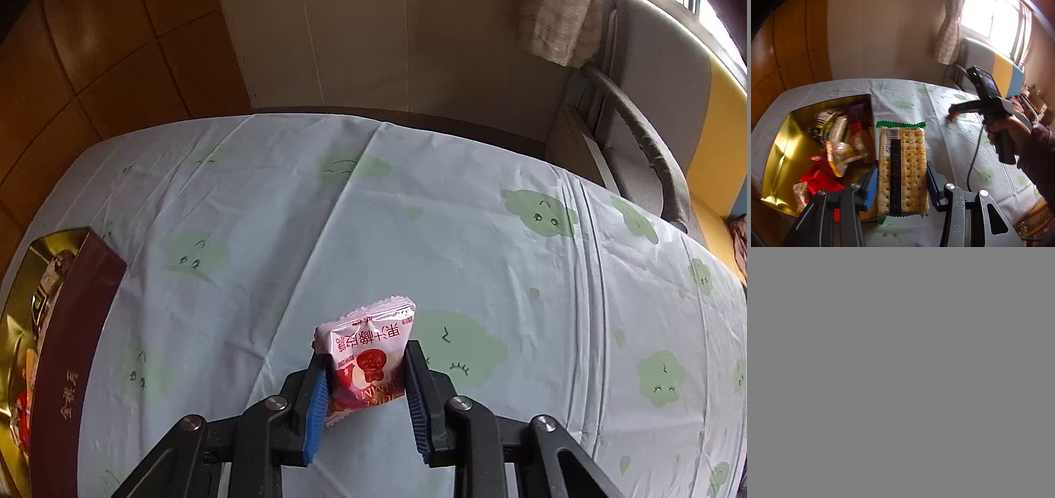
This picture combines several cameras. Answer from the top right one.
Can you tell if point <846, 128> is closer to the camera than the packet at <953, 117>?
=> yes
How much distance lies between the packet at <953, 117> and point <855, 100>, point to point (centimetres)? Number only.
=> 26.6
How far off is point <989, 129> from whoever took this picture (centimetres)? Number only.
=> 18.5
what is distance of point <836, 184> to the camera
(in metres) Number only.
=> 0.161
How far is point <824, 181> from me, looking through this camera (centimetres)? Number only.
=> 15.8
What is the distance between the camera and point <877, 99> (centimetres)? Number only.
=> 34.5
